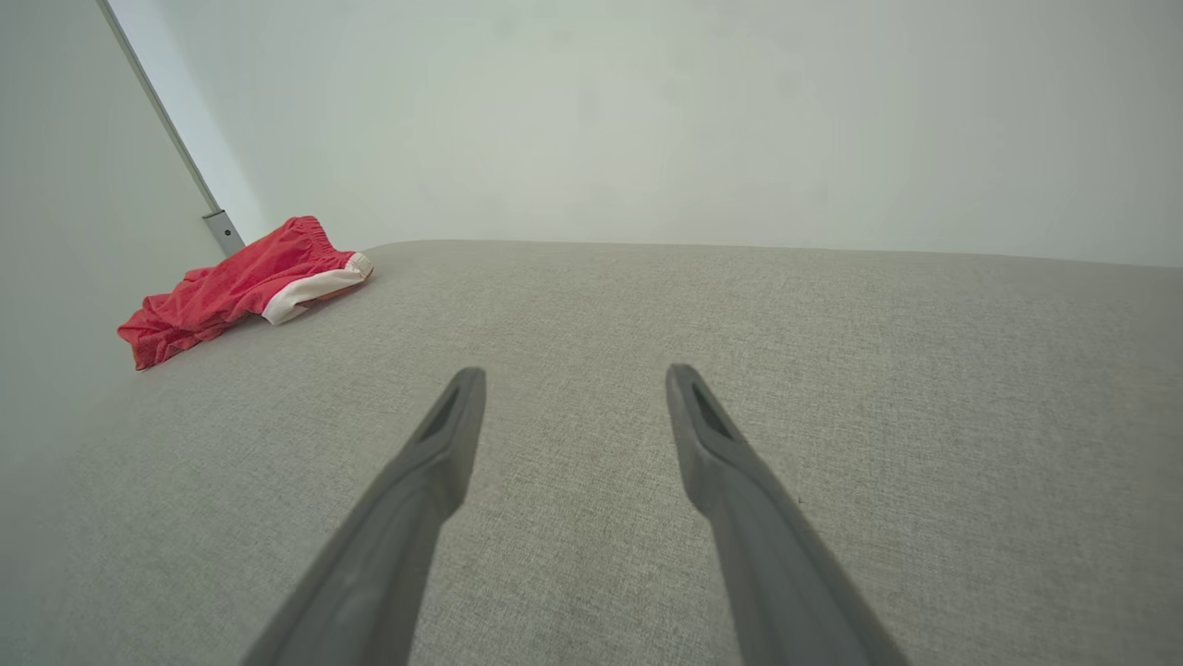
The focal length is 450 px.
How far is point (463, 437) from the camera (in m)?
0.089
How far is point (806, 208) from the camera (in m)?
0.505
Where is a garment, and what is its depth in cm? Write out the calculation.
Location: (285, 271)
Endpoints: (133, 351), (333, 247)
Span in pixels = √((333 - 133)² + (351 - 247)²) = 225 px
Real span ≈ 21.3 cm
Distance = focal length × real span / span in pixels = 450 × 21.3 / 225 = 42.6 cm
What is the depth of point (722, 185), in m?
0.532
